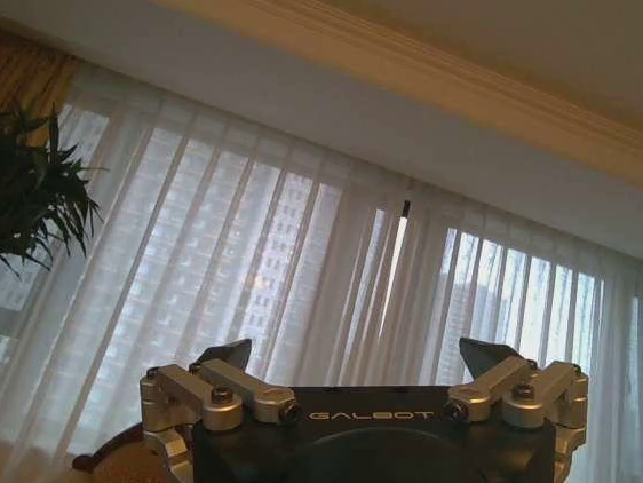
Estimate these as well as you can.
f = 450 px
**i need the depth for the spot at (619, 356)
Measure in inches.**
106.6

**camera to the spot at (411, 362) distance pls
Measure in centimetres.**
246.0

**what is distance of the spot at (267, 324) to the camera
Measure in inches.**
91.5

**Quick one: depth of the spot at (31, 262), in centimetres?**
209.6

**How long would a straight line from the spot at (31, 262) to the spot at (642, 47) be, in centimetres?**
263.3

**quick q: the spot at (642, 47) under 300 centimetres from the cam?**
yes

